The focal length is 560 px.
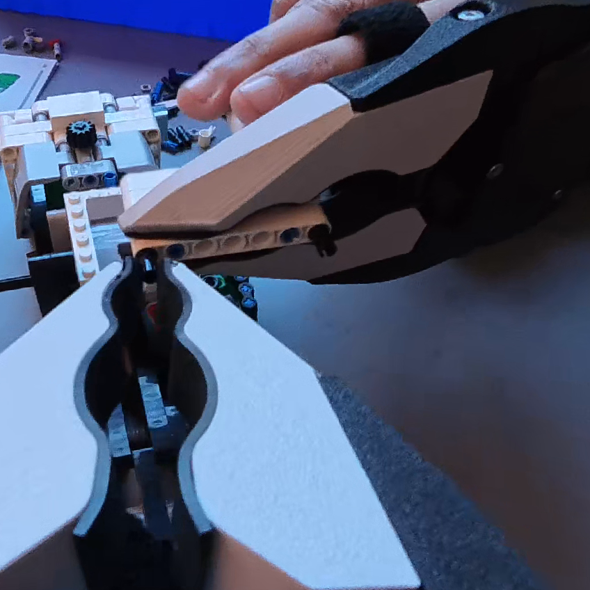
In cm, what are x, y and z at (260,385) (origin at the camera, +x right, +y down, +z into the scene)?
(-0.7, 1.6, 9.6)

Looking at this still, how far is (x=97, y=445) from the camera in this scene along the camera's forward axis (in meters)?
0.077

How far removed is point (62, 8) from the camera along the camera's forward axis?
0.417 meters

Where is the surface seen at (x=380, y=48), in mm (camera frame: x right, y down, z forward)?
(20, -65, 165)

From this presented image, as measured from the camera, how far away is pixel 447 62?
15.3 centimetres

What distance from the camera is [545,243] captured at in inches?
13.61

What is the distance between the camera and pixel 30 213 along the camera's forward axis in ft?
0.715

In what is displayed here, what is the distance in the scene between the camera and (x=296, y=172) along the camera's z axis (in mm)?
150

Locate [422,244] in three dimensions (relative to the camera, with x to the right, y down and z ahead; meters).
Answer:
(0.040, -0.016, 0.209)

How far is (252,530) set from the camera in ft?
0.229

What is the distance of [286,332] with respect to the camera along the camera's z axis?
270 mm

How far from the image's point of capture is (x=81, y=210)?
0.680 ft
